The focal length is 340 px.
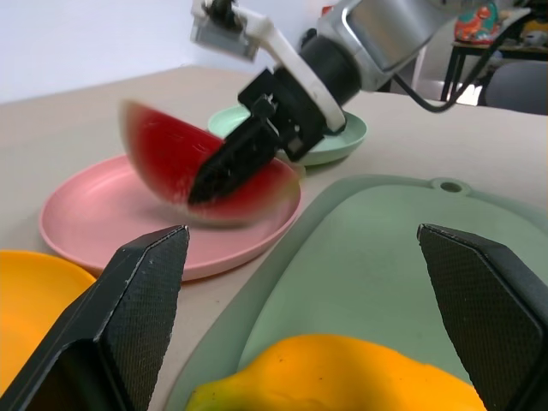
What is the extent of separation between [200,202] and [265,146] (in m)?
0.06

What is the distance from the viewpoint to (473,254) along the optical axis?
0.244 ft

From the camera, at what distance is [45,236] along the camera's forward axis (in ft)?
0.60

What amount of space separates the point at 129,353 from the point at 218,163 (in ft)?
0.49

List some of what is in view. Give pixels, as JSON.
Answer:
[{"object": "watermelon wedge", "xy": [167, 151]}]

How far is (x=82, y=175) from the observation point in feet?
0.87

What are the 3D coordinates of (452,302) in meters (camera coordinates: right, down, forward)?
(0.043, 0.023, 0.081)

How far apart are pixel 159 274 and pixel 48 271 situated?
126mm

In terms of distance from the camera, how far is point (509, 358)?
0.06 m

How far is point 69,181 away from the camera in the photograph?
0.25 metres

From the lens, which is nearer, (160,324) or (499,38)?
(160,324)

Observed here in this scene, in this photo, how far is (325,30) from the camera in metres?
0.20

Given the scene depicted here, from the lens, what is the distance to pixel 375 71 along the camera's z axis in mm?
194

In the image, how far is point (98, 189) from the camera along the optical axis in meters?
0.27

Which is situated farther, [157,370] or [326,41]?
[326,41]

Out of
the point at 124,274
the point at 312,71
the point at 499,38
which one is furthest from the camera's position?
the point at 499,38

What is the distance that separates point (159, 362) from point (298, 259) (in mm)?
126

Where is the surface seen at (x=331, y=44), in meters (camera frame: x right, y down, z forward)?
(0.034, -0.094, 0.195)
